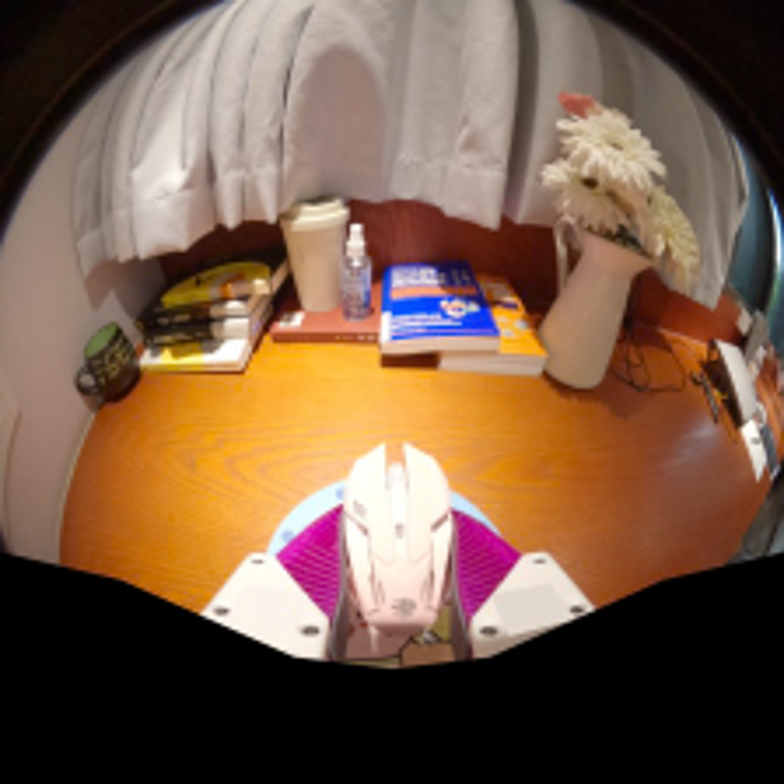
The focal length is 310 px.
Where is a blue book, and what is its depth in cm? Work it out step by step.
Position in the image: (435, 306)
Edges: (383, 306), (488, 306)
Apparent size = 488 - 383 = 105 px
Real size ≈ 14.3 cm
Distance = focal length · real size / apparent size = 310 · 14.3 / 105 = 42.2 cm
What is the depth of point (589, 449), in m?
0.31
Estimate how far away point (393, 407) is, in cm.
35.0
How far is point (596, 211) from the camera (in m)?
0.20
